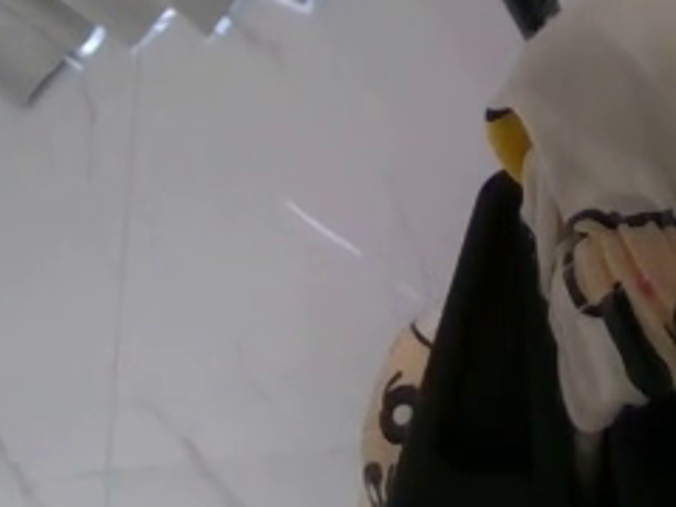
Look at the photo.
So how far away from us is the spot at 394,276 in this picture? Tell me briefly.
=> Maybe 1.3 meters.
Judge whether the spot at 360,63 lies more than 2 meters away from the camera.
=> no
Range to the spot at 4,188? Tell me briefly.
=> Around 1.6 meters.
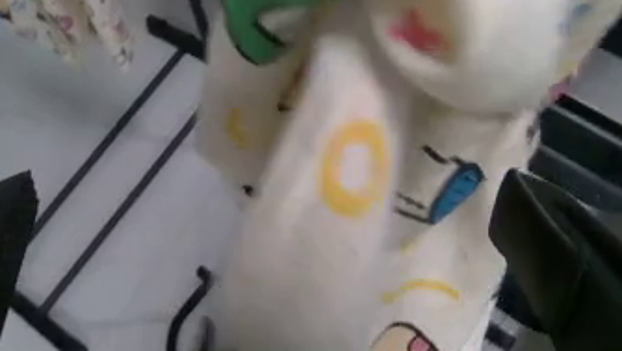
So how far away from us is the spot at 119,325 in this picture? Tell me briefly.
=> Maybe 1.1 meters.
Judge whether the spot at 13,73 lies more than 1 meter away from the camera.
=> yes
Range to the spot at 93,93? Tell me briefly.
=> Around 1.4 meters.
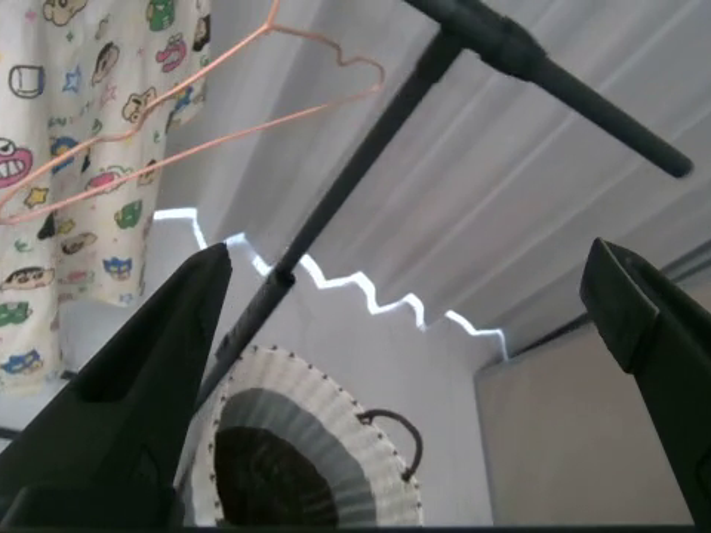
So how far away from us is the spot at 571,144 in this picture? Tell me briefly.
=> Maybe 1.1 meters.
Judge whether the spot at 85,322 lies more than 2 meters away from the camera.
=> no
Range to the spot at 615,218? Tell me briefly.
=> Around 1.3 meters.
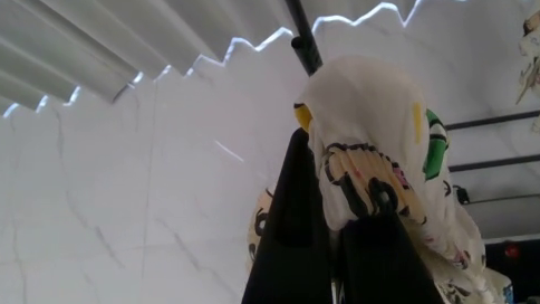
So how far away from us is the spot at 495,145 in this picture? Tell me briefly.
=> Maybe 1.1 meters.
Judge whether the spot at 30,248 lies more than 2.4 meters away from the camera.
=> no
Range to the spot at 267,68? Tell me briefly.
=> Around 1.4 meters.
